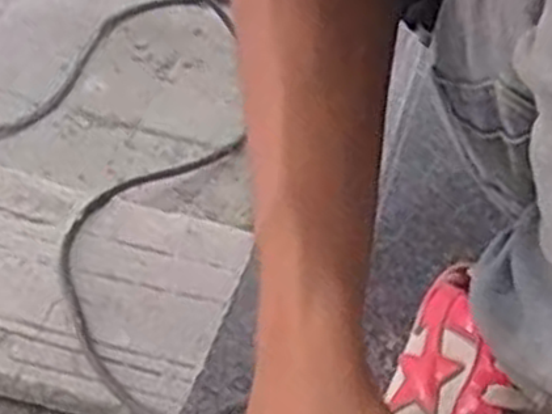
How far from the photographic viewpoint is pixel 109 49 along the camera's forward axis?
764 mm

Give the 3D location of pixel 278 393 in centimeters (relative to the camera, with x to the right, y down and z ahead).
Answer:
(0.1, 6.3, 31.1)

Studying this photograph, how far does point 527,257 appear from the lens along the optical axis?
37.7 centimetres

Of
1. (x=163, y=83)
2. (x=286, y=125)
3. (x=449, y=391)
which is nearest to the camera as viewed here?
(x=286, y=125)

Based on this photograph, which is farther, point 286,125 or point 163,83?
point 163,83

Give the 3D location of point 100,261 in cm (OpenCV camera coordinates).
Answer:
(-10.6, 3.3, 56.9)

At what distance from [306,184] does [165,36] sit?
1.553ft

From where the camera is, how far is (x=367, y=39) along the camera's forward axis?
379 millimetres

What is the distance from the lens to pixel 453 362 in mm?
435

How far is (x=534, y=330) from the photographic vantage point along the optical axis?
34.5cm

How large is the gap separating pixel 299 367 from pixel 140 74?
0.476m

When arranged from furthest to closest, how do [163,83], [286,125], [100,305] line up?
[163,83]
[100,305]
[286,125]

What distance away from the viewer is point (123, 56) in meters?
0.758

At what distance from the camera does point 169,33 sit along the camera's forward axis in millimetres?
786

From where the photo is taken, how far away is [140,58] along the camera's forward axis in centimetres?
75.8

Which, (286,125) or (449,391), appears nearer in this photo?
(286,125)

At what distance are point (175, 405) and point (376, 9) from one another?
0.240 m

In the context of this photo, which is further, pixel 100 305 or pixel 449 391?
pixel 100 305

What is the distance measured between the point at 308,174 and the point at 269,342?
64 millimetres

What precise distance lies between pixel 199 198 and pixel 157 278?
10.5 centimetres

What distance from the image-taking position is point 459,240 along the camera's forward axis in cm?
58.0

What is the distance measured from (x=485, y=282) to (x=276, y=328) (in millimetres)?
130

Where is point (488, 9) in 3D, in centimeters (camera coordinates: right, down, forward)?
(6.8, -6.2, 30.9)
